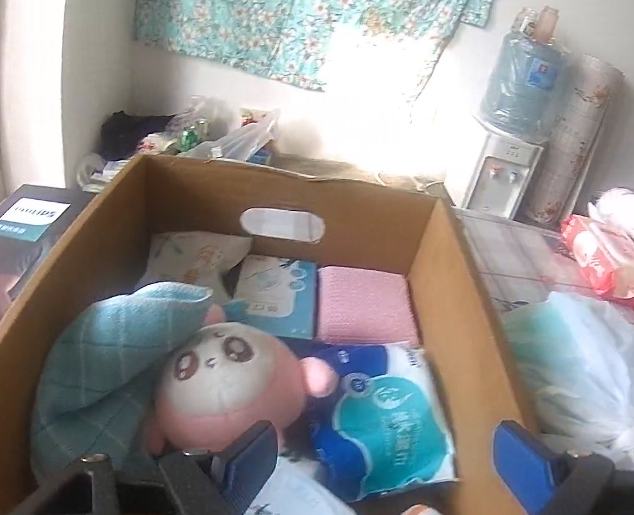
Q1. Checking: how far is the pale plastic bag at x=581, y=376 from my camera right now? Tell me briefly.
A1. Roughly 27.5 cm.

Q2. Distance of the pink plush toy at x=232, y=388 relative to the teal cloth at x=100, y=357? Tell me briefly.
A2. 8.0 cm or so.

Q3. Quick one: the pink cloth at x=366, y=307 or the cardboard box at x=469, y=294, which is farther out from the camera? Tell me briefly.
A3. The pink cloth lies farther out.

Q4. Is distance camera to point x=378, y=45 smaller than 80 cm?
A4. no

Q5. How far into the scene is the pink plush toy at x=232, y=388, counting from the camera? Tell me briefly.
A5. Maybe 25.8 cm.

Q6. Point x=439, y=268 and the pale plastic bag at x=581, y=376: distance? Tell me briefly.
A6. Close to 15.1 cm.

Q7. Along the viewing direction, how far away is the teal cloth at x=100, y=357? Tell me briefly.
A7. 24.5 cm from the camera.

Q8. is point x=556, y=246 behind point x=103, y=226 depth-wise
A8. yes

